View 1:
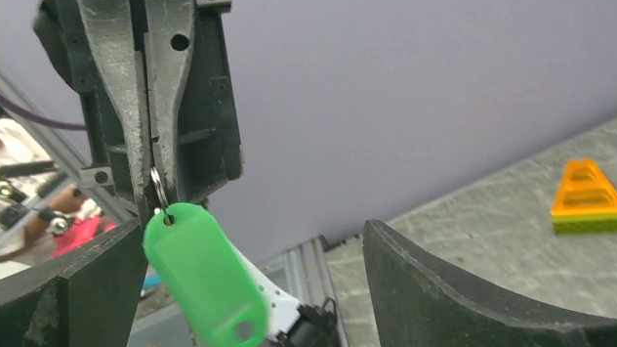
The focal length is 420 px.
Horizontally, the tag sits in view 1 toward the left.
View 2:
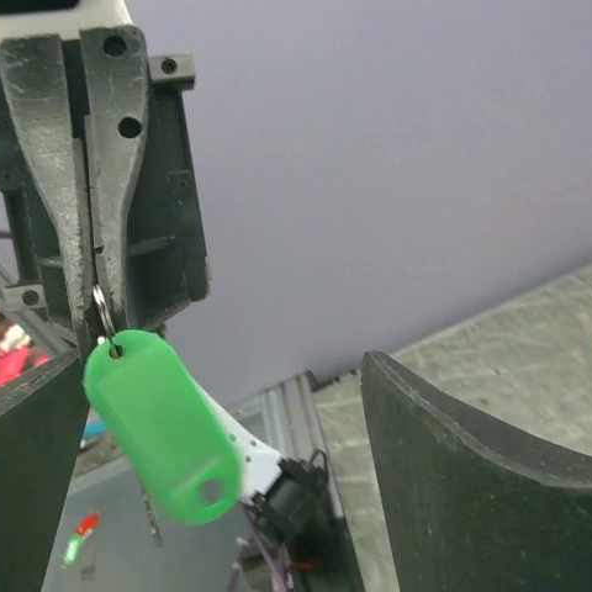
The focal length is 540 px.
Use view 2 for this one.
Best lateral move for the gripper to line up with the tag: left.
